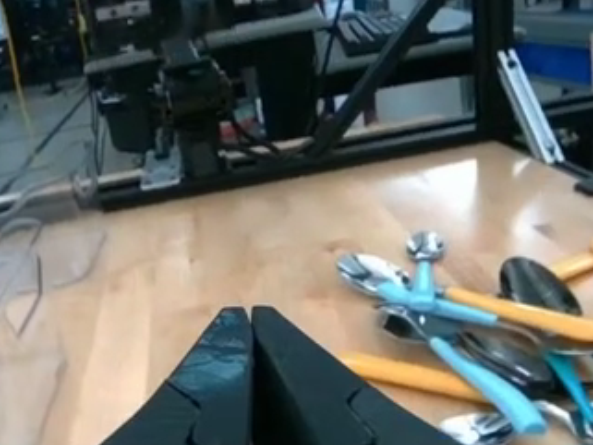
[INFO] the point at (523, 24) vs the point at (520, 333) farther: point at (523, 24)
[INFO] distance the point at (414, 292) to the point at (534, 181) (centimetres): 29
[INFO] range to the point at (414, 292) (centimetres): 42
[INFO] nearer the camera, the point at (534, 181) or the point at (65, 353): point at (65, 353)
